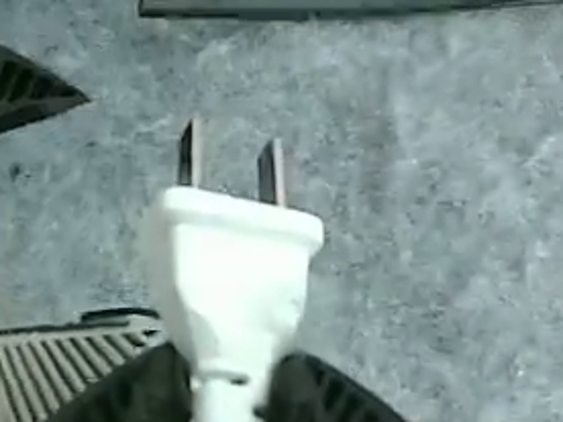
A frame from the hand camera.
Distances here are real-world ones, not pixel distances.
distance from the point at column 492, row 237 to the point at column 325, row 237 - 4.7 centimeters
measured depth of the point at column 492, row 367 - 25.2 centimeters
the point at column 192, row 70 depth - 25.8 centimeters
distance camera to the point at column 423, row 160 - 25.9 centimeters
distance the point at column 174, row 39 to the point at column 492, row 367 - 12.6 centimeters
